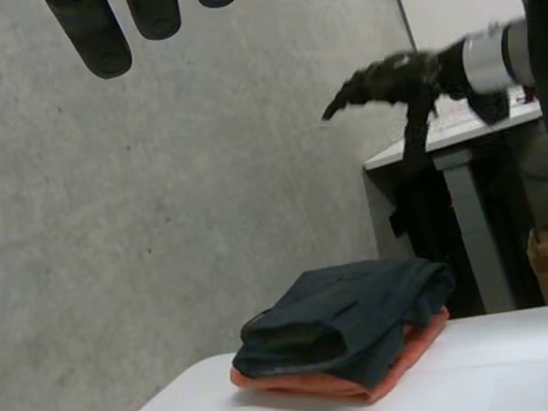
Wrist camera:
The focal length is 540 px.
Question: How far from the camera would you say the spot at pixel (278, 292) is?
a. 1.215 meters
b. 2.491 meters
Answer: a.

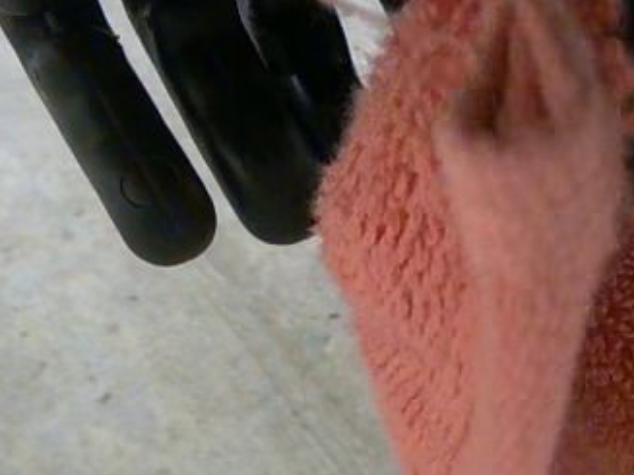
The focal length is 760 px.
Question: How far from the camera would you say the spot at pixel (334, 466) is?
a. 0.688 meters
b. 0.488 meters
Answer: a.

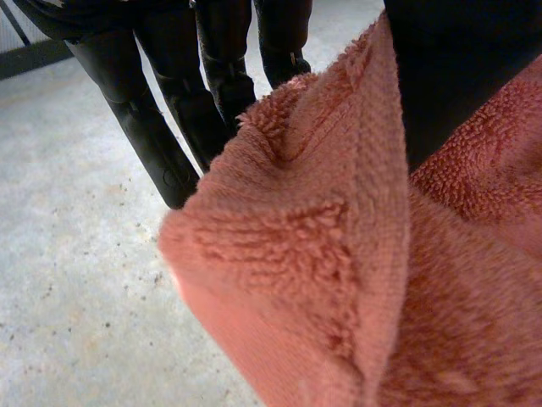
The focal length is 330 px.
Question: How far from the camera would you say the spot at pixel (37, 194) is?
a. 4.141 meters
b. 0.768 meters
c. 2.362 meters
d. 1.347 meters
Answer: b.

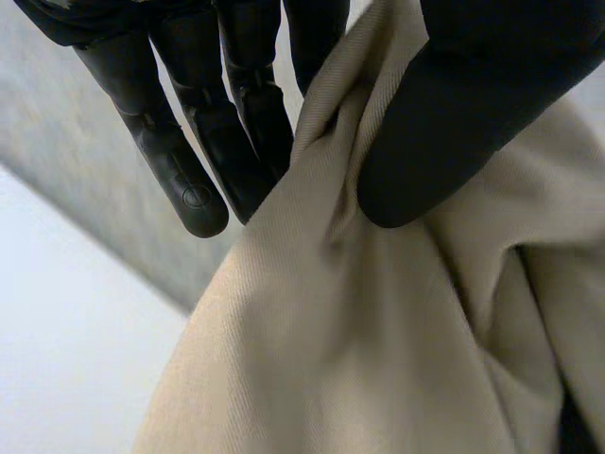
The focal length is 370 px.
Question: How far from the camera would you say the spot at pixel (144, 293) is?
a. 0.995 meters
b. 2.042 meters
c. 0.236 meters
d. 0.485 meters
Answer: d.

